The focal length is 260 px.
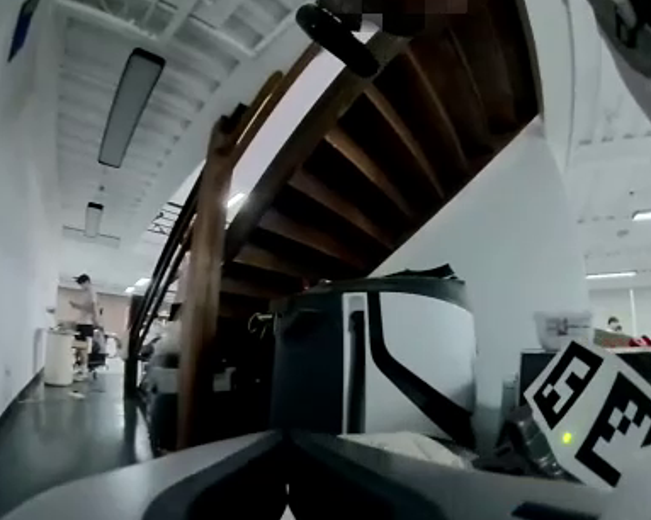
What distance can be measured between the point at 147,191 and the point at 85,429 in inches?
105.14

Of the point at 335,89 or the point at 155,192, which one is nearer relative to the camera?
the point at 335,89

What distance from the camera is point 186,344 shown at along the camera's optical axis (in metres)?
1.160

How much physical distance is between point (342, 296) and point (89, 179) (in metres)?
3.309

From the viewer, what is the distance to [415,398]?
0.588 metres

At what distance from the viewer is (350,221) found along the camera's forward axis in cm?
164.9

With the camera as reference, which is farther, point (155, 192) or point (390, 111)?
point (155, 192)

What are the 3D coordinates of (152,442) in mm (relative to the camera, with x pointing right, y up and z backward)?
(-1188, -1254, -1227)

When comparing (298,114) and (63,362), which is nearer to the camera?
(298,114)

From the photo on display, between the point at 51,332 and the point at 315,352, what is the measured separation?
12.212ft

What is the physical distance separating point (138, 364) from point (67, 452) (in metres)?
1.597

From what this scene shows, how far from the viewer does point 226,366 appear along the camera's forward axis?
155.5 centimetres

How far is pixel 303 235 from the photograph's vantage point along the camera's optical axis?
1.609 metres

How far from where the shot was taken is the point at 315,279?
6.459 feet

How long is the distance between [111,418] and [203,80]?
2897mm

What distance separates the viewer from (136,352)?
222.8cm

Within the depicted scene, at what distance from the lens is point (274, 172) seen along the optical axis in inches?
49.78

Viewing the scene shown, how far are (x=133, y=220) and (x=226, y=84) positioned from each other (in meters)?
2.842

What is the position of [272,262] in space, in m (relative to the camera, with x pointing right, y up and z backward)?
(-0.343, -0.012, -1.660)

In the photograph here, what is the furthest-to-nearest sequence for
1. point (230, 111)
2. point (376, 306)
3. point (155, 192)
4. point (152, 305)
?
point (155, 192)
point (152, 305)
point (230, 111)
point (376, 306)

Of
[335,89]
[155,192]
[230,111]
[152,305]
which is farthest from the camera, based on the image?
[155,192]

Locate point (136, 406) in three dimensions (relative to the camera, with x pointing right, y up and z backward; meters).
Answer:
(-1.965, -1.505, -1.931)

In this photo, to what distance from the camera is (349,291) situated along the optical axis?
0.765 meters
